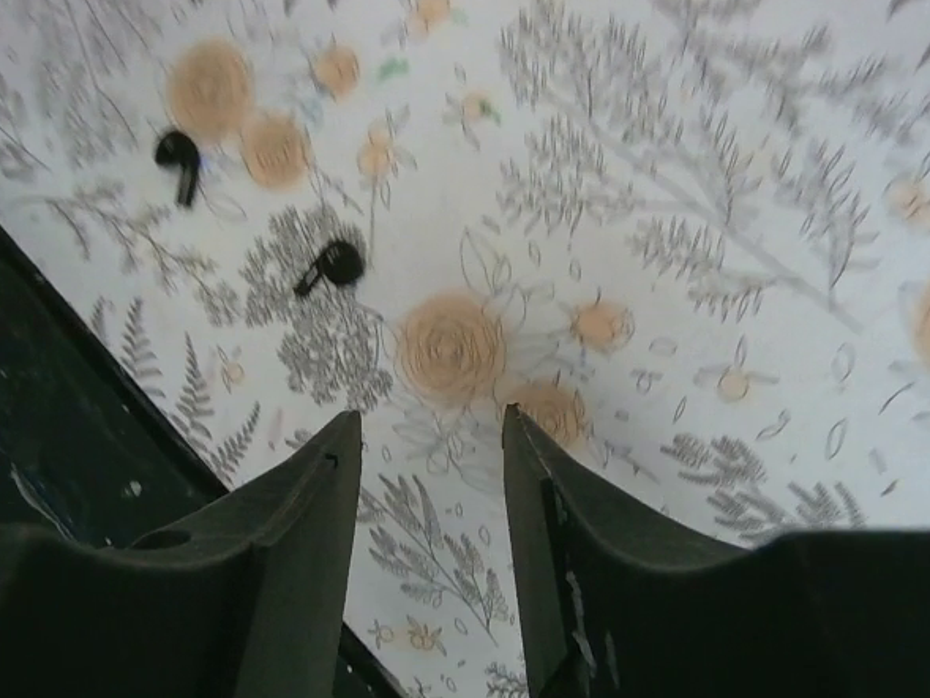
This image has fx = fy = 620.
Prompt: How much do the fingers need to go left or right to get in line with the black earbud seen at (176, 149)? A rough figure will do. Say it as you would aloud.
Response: Ten centimetres left

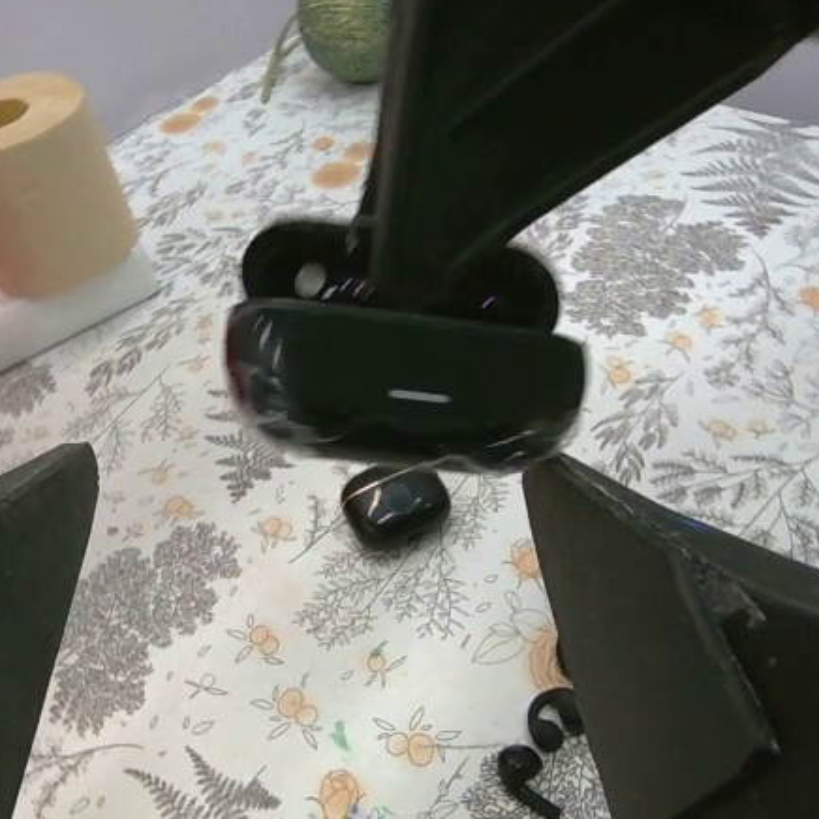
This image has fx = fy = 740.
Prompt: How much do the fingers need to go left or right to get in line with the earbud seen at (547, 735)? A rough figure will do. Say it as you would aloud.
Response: Ten centimetres right

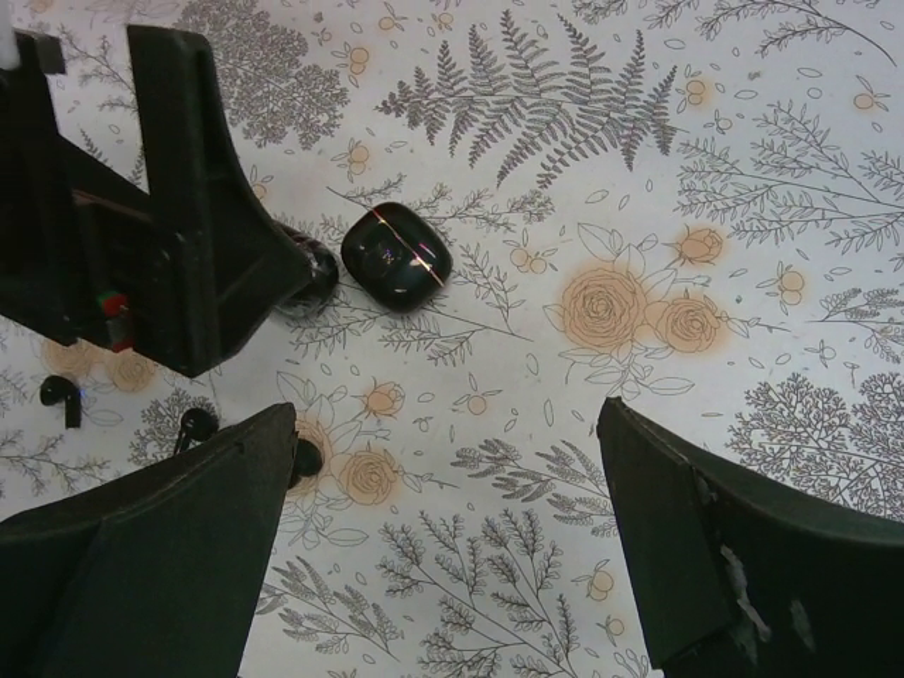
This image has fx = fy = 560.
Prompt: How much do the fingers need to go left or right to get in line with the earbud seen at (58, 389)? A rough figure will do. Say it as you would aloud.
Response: Twenty-one centimetres left

